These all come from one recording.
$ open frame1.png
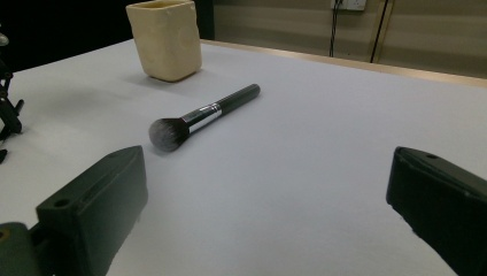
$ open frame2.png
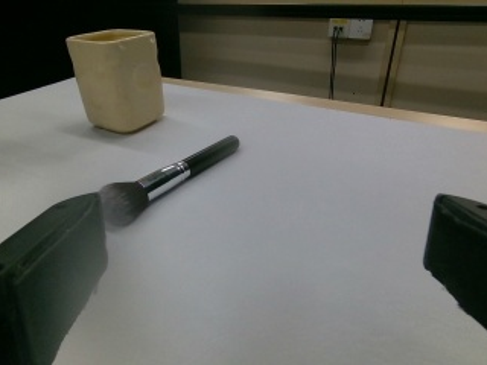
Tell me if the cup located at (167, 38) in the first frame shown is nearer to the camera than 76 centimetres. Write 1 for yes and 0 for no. 1
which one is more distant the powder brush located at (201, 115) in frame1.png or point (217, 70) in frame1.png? My answer is point (217, 70) in frame1.png.
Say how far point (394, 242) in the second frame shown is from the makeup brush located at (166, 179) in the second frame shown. It's about 18.6 centimetres.
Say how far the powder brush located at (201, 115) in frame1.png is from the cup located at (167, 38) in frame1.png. approx 15.4 centimetres
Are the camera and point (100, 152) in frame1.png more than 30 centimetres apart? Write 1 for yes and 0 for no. 0
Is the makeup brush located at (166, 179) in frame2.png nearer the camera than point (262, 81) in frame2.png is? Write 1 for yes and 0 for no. 1
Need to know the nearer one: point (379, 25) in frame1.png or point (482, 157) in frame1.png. I'd say point (482, 157) in frame1.png.
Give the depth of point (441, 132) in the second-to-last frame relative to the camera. Roughly 25.9 centimetres from the viewpoint.
